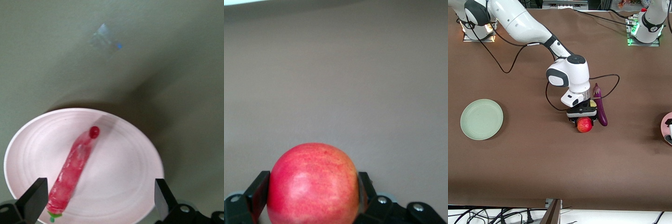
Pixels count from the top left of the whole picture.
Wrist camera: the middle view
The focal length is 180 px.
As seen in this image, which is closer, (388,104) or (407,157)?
(407,157)

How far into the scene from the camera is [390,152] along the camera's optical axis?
0.243 metres

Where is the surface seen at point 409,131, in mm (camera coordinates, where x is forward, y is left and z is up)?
(251, -100, -27)

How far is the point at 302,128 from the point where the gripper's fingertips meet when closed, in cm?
12.1

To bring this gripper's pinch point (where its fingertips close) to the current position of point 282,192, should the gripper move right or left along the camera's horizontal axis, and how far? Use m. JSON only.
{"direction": "left", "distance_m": 0.021}

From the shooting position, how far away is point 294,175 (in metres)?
0.133

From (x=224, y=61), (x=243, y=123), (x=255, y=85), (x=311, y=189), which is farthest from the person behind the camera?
(x=224, y=61)

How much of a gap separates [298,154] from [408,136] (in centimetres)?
16.5

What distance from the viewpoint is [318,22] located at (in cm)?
36.1

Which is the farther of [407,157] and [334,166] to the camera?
[407,157]

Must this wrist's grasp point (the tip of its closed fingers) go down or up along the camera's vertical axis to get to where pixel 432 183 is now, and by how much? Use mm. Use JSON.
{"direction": "down", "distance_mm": 26}

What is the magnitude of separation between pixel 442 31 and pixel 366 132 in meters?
0.221

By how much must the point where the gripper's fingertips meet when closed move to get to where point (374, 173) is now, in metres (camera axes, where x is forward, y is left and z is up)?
(0.072, -0.068, -0.019)

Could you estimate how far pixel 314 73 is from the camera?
0.313 m

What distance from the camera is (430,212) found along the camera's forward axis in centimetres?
9.9

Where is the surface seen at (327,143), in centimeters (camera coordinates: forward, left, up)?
(25.9, 1.2, -4.5)

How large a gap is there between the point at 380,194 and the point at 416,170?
0.183 feet

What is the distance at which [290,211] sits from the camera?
4.84 inches

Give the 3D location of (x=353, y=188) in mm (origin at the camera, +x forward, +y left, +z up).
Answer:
(138, -13, -59)

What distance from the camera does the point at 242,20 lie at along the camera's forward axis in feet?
1.308

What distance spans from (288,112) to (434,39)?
27.0 cm

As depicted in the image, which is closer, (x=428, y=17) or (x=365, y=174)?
(x=365, y=174)

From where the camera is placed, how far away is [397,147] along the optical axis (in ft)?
0.803

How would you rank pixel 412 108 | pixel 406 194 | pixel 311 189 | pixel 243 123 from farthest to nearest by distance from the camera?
1. pixel 243 123
2. pixel 412 108
3. pixel 406 194
4. pixel 311 189

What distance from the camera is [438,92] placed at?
10.59 inches

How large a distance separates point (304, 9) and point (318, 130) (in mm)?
275

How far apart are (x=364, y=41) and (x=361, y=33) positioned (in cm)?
1.9
